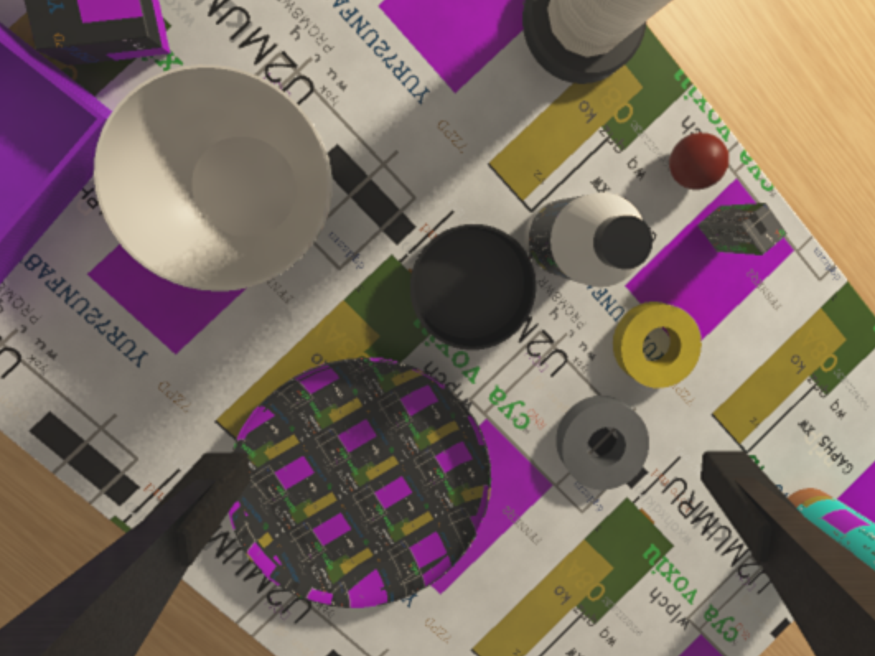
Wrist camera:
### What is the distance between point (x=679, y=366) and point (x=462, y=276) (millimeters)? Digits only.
186

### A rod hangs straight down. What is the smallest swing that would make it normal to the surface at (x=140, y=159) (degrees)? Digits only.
63

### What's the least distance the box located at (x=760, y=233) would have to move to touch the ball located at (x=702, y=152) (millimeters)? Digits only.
23

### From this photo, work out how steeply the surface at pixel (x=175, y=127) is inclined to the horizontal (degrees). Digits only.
53

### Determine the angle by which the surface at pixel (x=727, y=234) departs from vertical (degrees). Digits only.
0

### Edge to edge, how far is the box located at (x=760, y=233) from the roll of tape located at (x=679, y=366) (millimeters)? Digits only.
57

